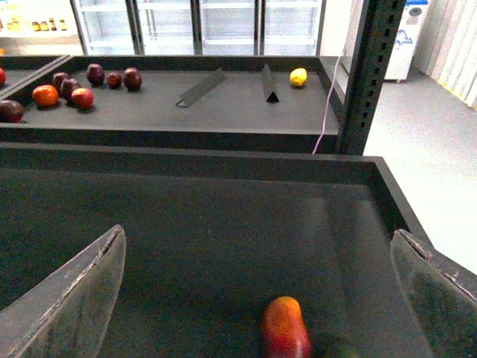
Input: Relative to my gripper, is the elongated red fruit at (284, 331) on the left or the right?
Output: right
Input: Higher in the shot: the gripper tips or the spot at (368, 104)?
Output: the spot at (368, 104)
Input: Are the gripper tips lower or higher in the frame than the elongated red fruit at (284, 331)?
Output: higher
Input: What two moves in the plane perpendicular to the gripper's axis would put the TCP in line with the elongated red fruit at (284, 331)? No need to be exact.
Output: right 6 centimeters and down 35 centimeters
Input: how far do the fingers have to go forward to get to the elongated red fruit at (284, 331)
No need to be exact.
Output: 20 centimeters
